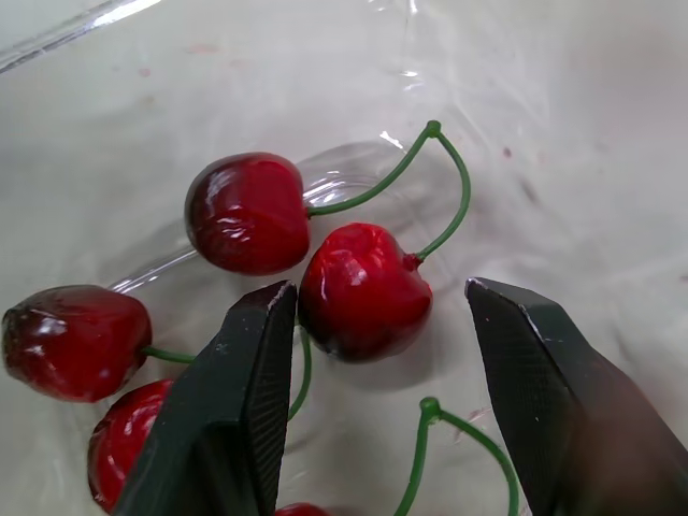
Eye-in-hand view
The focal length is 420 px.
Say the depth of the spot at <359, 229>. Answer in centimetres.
Depth: 10.5 centimetres.

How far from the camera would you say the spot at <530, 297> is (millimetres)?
88 millimetres or so.

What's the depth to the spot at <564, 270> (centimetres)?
10.8 centimetres from the camera.

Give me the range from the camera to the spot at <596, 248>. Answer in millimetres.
It's about 109 millimetres away.

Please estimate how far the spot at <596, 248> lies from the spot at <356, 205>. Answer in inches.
That's roughly 2.5 inches.

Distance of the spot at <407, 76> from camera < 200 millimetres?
Yes.

